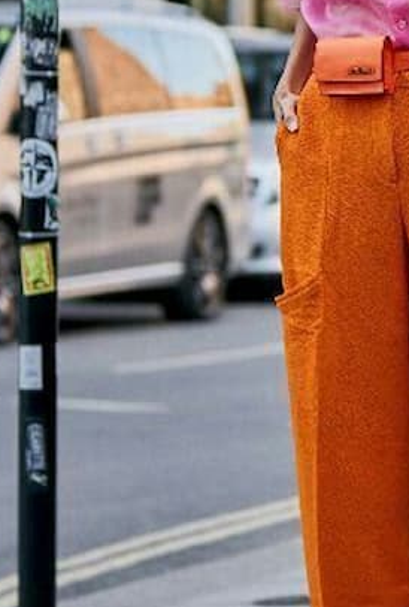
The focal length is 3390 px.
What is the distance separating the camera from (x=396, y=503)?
5.47 meters

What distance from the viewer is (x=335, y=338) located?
17.8 feet

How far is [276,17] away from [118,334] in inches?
865

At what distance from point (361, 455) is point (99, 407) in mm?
9592

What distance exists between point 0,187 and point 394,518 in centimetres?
1316

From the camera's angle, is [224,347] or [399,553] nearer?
[399,553]

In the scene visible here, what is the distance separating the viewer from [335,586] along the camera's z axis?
215 inches

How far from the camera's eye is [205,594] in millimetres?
9542

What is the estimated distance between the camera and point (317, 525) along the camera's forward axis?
5459 millimetres

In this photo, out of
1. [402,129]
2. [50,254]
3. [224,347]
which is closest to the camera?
[402,129]

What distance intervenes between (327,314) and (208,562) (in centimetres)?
503

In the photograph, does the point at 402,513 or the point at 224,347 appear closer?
the point at 402,513

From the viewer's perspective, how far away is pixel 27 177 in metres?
7.54

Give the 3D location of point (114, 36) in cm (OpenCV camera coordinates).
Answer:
(-54, -160, 2040)

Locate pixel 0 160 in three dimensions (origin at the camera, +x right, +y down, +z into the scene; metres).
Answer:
(-1.11, -0.78, 18.58)

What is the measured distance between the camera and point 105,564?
10.4 metres

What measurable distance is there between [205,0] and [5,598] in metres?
31.0

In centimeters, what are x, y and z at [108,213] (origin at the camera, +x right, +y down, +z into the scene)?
(-56, -53, 1982)

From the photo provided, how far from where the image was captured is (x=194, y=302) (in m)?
21.1

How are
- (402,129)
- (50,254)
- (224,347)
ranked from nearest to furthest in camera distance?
(402,129) → (50,254) → (224,347)

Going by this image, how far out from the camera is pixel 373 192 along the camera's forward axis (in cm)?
539

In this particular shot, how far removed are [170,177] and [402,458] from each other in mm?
15329

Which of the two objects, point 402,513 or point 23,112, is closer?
point 402,513
